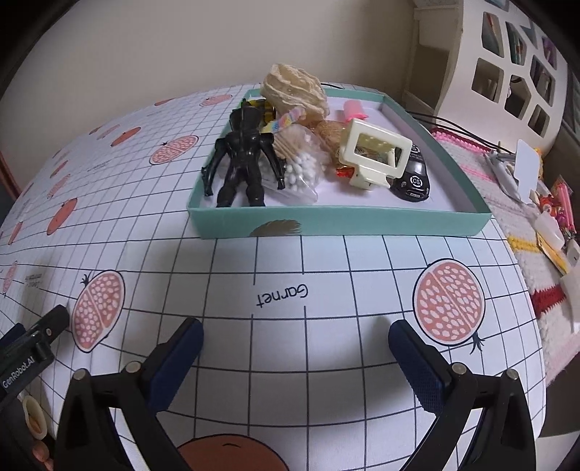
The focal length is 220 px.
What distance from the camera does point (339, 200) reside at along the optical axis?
0.171m

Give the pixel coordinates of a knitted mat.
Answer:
(522, 224)

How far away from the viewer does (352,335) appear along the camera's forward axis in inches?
4.48

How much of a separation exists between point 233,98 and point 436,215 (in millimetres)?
422

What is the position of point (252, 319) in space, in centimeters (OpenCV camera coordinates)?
(-2.3, 3.5, 11.9)

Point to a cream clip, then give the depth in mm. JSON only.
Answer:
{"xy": [377, 154], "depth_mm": 160}

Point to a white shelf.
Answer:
(507, 61)

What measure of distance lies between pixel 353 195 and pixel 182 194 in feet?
0.497

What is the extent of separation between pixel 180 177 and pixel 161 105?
429 millimetres

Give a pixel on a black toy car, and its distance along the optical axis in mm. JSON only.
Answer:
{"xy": [415, 179], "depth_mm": 160}

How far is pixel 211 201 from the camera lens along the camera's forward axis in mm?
163

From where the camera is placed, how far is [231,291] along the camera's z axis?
0.422 feet

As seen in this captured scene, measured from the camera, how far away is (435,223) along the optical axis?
139 mm

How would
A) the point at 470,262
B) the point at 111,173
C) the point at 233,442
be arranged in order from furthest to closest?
the point at 111,173
the point at 470,262
the point at 233,442

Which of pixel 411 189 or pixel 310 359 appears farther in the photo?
pixel 411 189

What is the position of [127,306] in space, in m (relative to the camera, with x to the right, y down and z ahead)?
(-0.115, 0.035, 0.119)

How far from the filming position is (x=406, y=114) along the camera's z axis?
239mm

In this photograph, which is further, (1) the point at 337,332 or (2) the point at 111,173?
(2) the point at 111,173

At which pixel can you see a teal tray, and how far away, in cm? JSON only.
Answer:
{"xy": [340, 221], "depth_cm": 13.7}

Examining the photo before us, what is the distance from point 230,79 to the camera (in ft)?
1.420

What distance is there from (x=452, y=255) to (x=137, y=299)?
23.4 centimetres

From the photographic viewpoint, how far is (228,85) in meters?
0.444
